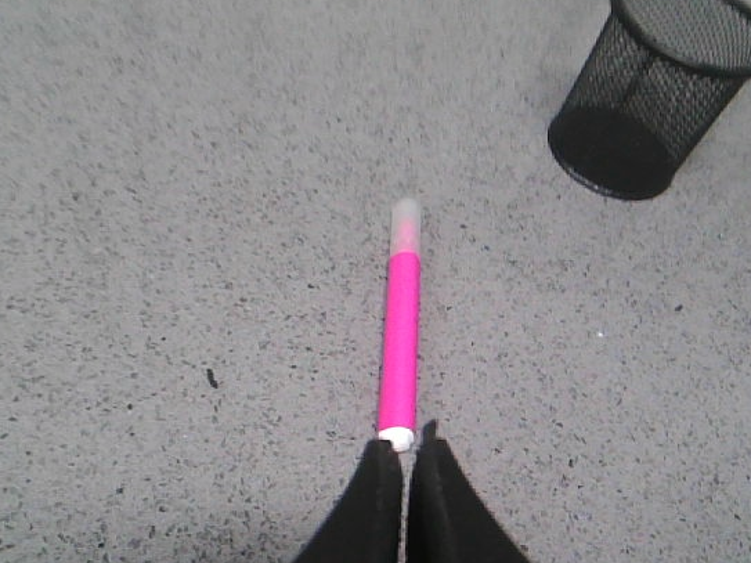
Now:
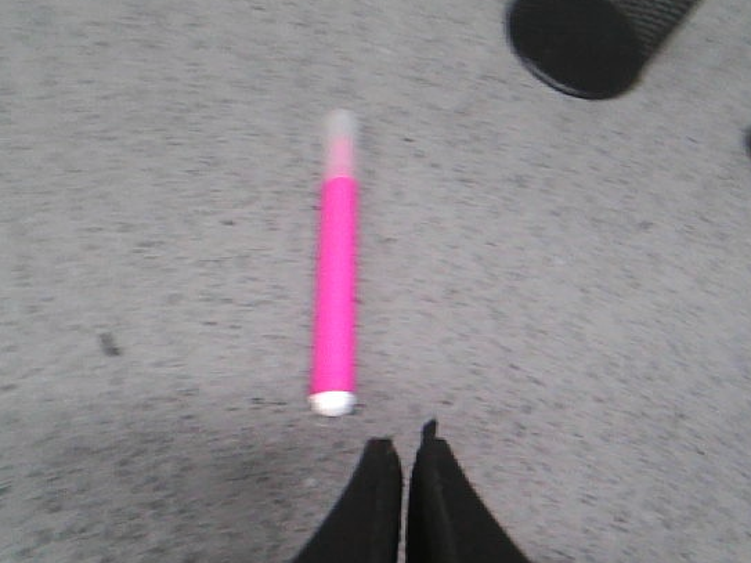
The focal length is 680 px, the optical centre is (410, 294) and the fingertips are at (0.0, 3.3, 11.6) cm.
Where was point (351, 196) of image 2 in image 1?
[414, 268]
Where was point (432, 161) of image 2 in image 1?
[484, 244]
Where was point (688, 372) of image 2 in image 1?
[723, 442]
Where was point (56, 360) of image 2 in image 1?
[168, 388]
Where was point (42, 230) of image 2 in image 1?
[162, 284]
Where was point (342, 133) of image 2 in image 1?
[407, 217]
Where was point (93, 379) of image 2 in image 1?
[197, 406]
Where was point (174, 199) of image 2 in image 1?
[269, 266]
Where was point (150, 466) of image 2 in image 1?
[242, 481]
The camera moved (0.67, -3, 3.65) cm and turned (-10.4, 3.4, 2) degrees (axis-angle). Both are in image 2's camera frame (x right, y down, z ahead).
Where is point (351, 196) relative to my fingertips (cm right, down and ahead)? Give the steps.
Match in image 1: (414, 268)
Lens distortion: small
Without the rotation = (414, 268) rotated by (10.4, -3.4, -2) degrees = (370, 143)
Parallax in y = 143 - 196 = -53 px
Pixels from centre = 143 - 294 = -151 px
Depth = (focal length * move down - pixels from centre * move ahead) / parallax = (680 * (-3) - (-151) * 3.65) / (-53) = (-2040 - (-551.15)) / (-53) = -1488.85 / (-53) = 28.1 cm
Right of the camera = (x - centre x) * depth / focal length = (351 - 410) * 28.1 / 680 = -2.4 cm
Down from the camera = (y - centre y) * depth / focal length = (196 - 294) * 28.1 / 680 = -4.0 cm
Offset = (right, down, depth) - fingertips = (-2.4, -4.0, 28.1) - (0.0, 3.3, 11.6) = (-2.4, -7.3, 16.5) cm
Between the fingers? no
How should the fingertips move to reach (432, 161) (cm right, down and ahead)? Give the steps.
Match in image 1: (484, 244)
Lens distortion: small
Without the rotation = (484, 244) rotated by (10.4, -3.4, -2) degrees = (441, 115)
Parallax in y = 115 - 161 = -46 px
Pixels from centre = 115 - 294 = -179 px
Depth = (focal length * move down - pixels from centre * move ahead) / parallax = (680 * (-3) - (-179) * 3.65) / (-46) = (-2040 - (-653.35)) / (-46) = -1386.65 / (-46) = 30.1 cm
Right of the camera = (x - centre x) * depth / focal length = (432 - 410) * 30.1 / 680 = 1.0 cm
Down from the camera = (y - centre y) * depth / focal length = (161 - 294) * 30.1 / 680 = -5.9 cm
Offset = (right, down, depth) - fingertips = (1.0, -5.9, 30.1) - (0.0, 3.3, 11.6) = (1.0, -9.2, 18.5) cm
Between the fingers? no
